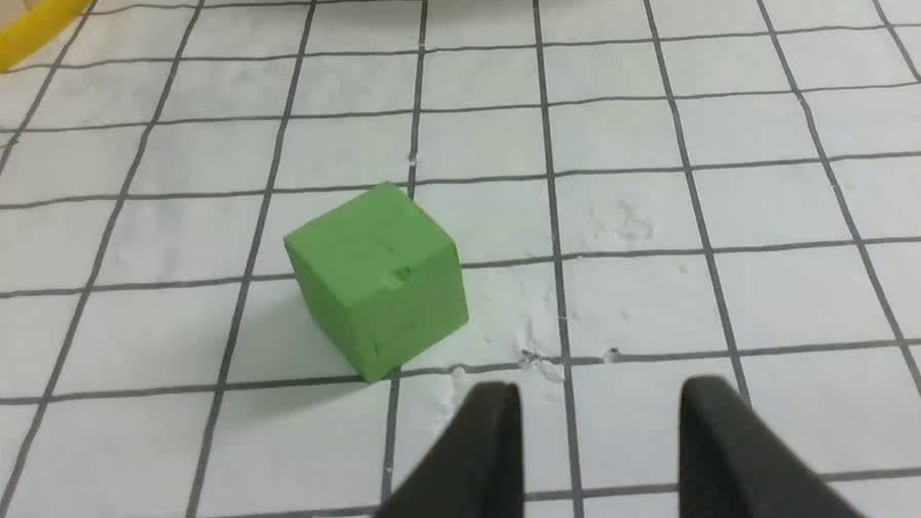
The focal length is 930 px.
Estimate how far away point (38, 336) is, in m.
0.278
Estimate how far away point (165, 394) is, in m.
0.262
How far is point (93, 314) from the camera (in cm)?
28.4
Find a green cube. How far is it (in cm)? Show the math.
Location: (374, 254)
Edge pixels: (337, 208), (426, 347)
Size in the image = sqrt((426 - 337)^2 + (347 - 208)^2) = 165 px
Actual size ≈ 4.7 cm
Distance = focal length * actual size / size in the image = 930 * 4.7 / 165 = 26.5 cm
